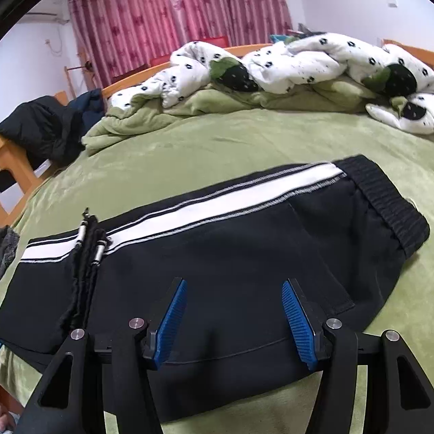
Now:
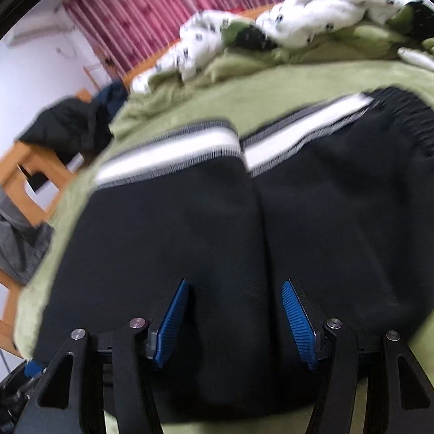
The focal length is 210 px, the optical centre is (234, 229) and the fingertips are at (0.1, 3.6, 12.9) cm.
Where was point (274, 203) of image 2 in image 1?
[258, 237]
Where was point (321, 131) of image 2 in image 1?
[301, 189]
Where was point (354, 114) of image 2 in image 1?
[328, 179]
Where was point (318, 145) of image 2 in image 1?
[297, 198]
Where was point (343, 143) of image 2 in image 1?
[316, 199]
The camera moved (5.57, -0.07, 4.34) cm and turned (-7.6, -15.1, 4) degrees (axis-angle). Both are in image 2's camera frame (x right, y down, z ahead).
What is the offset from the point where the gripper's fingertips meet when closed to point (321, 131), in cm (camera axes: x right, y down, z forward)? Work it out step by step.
Same point in image 1: (301, 189)
Lens distortion: too large to triangulate
Depth by eye ~ 16.6 cm
Right of the camera ~ 8.0 cm
Down from the camera ~ -9.0 cm
Offset = (right, down, depth) - fingertips = (8.0, -9.0, 16.6) - (0.1, 3.6, 12.9) = (7.9, -12.6, 3.7) cm
If I closed now, would that point be between the fingertips? no
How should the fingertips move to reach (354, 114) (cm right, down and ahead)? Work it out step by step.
Same point in image 1: (328, 179)
Lens distortion: too large to triangulate
Depth by eye ~ 15.6 cm
Right of the camera ~ 11.6 cm
Down from the camera ~ -11.1 cm
Offset = (right, down, depth) - fingertips = (11.6, -11.1, 15.6) - (0.1, 3.6, 12.9) = (11.5, -14.7, 2.7) cm
If I closed now, would that point be between the fingertips? no
